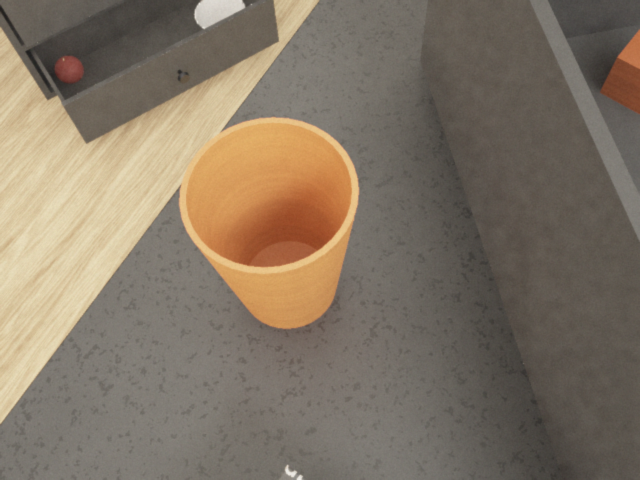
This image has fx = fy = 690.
Query: State how much farther from the camera pixel (626, 141) is than pixel (534, 138). I need it in cm. Leave out the unit.
Result: 14
Query: State how much farther from the camera pixel (13, 185) is than pixel (289, 71). I need it in cm. Leave out the unit.
Result: 107
Query: Distance of the cup near (273, 215) from the lens? I need it in cm. Leave out the unit.
Result: 40
Query: Camera-to-pixel (552, 395) range? I need it in cm. Leave out the unit.
Result: 35
Query: How much distance separates the camera from pixel (239, 453)? I need it in cm. Leave out the unit.
Result: 38
Query: Report the depth value at pixel (24, 435). I need it in cm. Leave out the unit.
Result: 39
